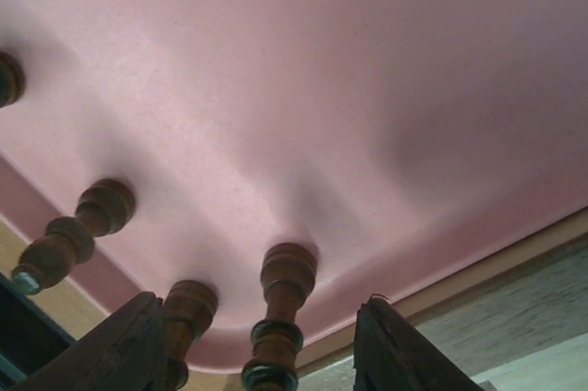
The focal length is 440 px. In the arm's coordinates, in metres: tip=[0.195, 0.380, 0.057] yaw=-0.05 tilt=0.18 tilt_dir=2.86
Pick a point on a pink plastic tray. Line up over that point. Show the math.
Pink plastic tray: at (371, 82)
Spot straight below the gripper: (289, 226)
Gap right in the picture ≈ 0.020 m
Gap up in the picture ≈ 0.045 m
Picture right, in the arm's axes = (cos(yaw), sin(yaw)) = (cos(-0.05), sin(-0.05)) = (0.999, -0.050)
Picture up, in the arm's axes = (-sin(yaw), cos(yaw)) = (0.050, 0.999)
Move = gap right × picture right + gap up × picture up = 0.020 × (0.999, -0.050) + 0.045 × (0.050, 0.999) = (0.022, 0.044) m
Goal = tip + move = (0.195, 0.380) + (0.022, 0.044) = (0.217, 0.424) m
Distance to move = √(0.022² + 0.044²) = 0.049 m
Already lined up (within 0.02 m)? 0.049 ≥ 0.02, so no
